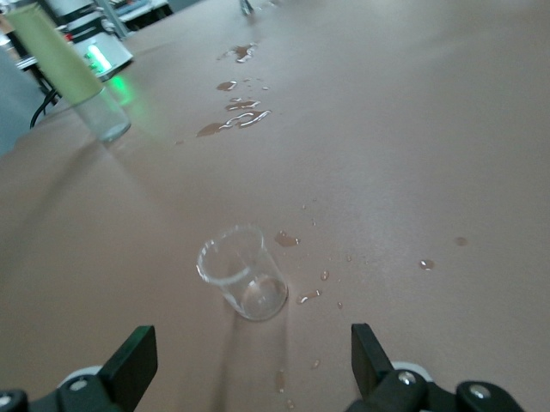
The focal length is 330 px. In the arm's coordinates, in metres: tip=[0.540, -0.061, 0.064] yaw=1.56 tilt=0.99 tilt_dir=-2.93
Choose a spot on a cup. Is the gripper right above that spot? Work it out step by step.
Cup: at (242, 273)
Where the gripper would land: (299, 384)
Error right in the picture ≈ -0.034 m
Error up in the picture ≈ 0.080 m
Picture right, in the arm's axes = (cos(yaw), sin(yaw)) = (cos(1.56), sin(1.56)) = (0.011, 1.000)
Picture up, in the arm's axes = (-sin(yaw), cos(yaw)) = (-1.000, 0.011)
Move = error right × picture right + error up × picture up = -0.034 × (0.011, 1.000) + 0.080 × (-1.000, 0.011) = (-0.080, -0.033) m
New position = tip + move = (0.540, -0.061) + (-0.080, -0.033) = (0.460, -0.094) m
Distance to move = √((-0.080)² + (-0.033)²) = 0.087 m
Lined up (within 0.02 m)? 0.087 ≥ 0.02, so no
